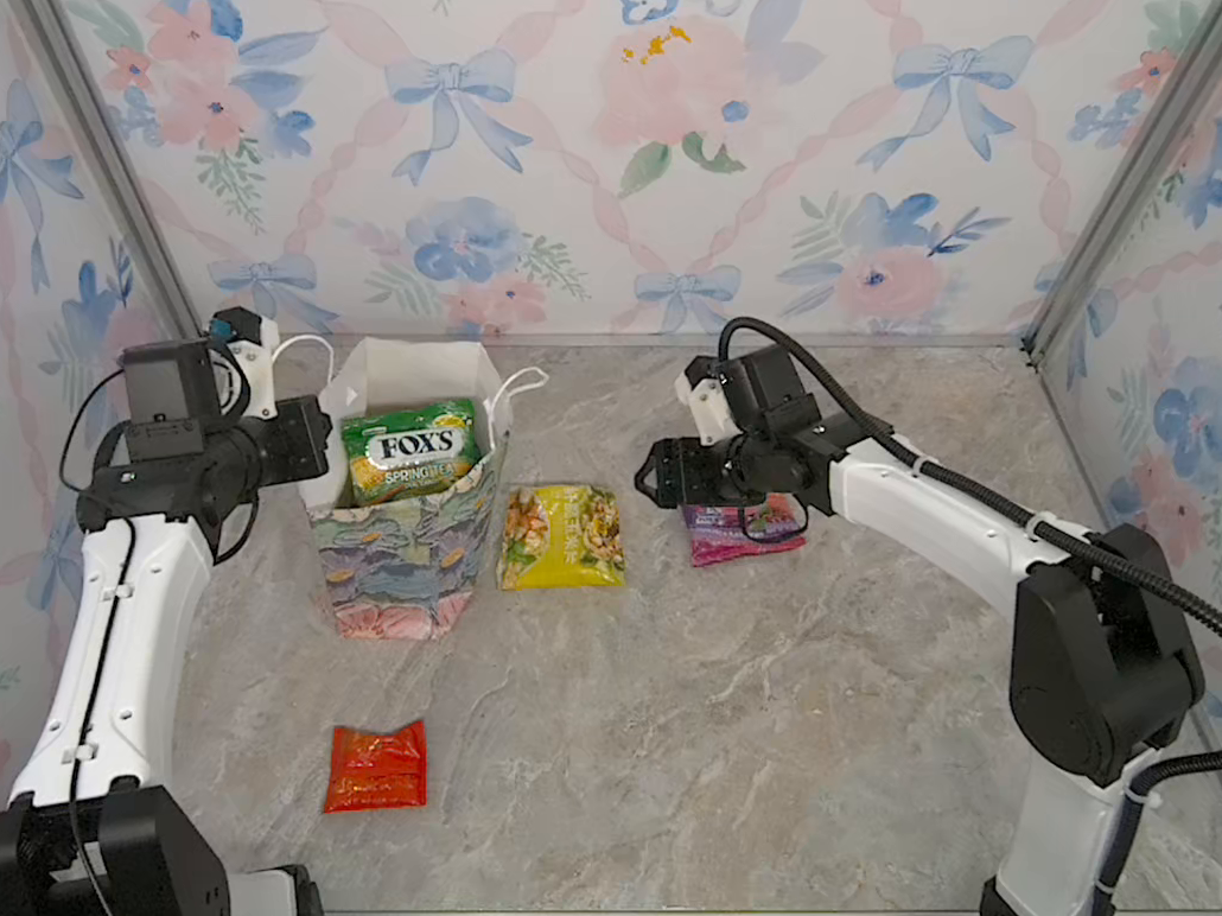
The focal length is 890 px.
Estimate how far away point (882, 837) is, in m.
0.83
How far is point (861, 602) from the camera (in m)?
0.98
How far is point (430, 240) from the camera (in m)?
1.15
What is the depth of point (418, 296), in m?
1.22
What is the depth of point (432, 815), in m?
0.84
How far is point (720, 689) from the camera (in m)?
0.92
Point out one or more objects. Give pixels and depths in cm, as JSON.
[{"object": "small red snack packet", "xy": [367, 770], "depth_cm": 84.7}]
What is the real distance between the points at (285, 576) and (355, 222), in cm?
44.9
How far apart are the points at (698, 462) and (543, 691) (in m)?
0.29
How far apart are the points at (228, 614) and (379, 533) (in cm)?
28.6
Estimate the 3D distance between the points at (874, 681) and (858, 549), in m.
0.16
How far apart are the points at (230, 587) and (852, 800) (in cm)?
68.8
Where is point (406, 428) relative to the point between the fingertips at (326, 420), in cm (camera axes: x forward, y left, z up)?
5.0, -6.5, -0.7
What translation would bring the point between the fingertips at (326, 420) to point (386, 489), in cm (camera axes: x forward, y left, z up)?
2.7, -4.9, -6.5
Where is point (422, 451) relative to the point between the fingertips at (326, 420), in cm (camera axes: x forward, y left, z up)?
4.8, -8.1, -3.0
